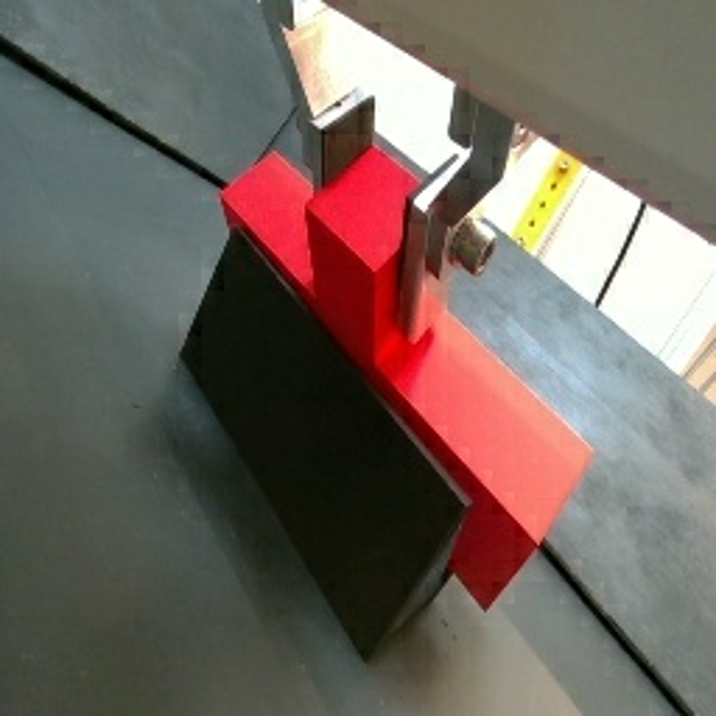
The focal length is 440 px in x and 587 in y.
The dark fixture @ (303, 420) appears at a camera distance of 5.9 inches.
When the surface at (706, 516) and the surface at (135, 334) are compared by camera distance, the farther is the surface at (706, 516).
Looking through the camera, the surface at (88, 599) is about 3.6 inches away.
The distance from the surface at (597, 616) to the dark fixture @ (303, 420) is 10.4 inches.
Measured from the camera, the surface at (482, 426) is 5.3 inches away.
